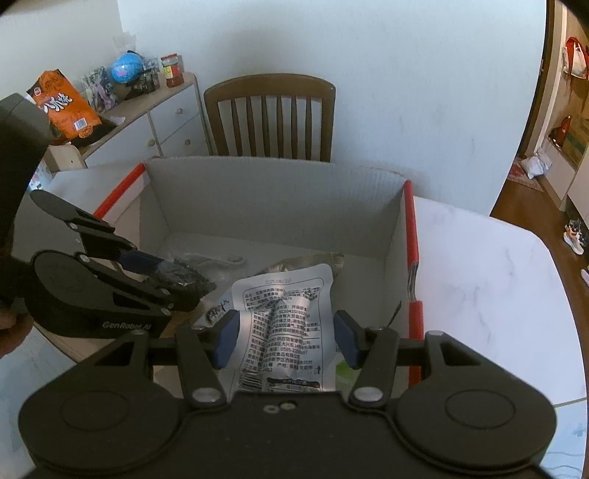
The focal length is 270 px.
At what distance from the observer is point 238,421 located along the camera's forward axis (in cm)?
4.8

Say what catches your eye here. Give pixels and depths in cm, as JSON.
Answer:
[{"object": "silver foil pouch", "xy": [284, 324], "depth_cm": 14.9}, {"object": "white marble tabletop", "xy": [486, 273], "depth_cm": 27.1}, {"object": "wooden chair", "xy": [279, 128], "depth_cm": 94.7}]

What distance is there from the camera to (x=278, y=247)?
0.313 meters

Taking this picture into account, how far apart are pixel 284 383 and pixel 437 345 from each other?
0.263ft

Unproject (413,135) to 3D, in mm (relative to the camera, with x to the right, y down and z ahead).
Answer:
(460, -427, 869)

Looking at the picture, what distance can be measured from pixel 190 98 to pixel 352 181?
3.166ft

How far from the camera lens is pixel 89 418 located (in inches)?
1.55

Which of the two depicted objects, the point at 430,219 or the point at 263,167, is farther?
the point at 430,219

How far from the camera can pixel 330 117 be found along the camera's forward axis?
2.730ft

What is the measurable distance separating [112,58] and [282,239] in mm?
1170

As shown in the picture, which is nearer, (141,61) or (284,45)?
(284,45)

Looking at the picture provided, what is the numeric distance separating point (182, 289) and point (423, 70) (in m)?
0.949

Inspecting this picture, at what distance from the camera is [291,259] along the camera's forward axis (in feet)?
0.830

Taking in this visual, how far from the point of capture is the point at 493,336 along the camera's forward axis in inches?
8.62

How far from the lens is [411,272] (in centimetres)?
16.0

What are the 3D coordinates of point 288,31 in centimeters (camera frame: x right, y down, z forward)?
(0.0, -73.3, 69.7)

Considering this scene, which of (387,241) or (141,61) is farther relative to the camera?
(141,61)

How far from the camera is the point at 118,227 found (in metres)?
0.246
